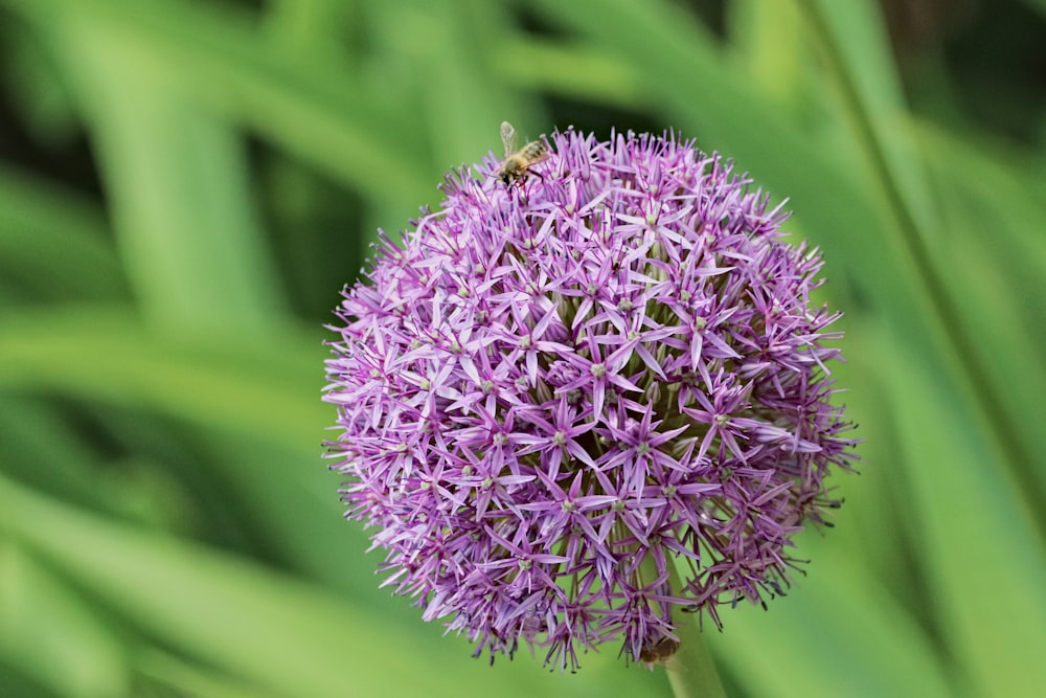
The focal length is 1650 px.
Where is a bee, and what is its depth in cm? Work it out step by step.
Location: (519, 157)
Edge pixels: (512, 125), (517, 181)
Size in the image = sqrt((517 - 512)^2 + (181 - 125)^2) = 56 px
Actual size ≈ 1.1 cm
Depth = focal length * actual size / size in the image = 1650 * 1.1 / 56 = 32.4 cm
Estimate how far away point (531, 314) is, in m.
0.29
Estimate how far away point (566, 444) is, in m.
0.28
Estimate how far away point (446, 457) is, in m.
0.29
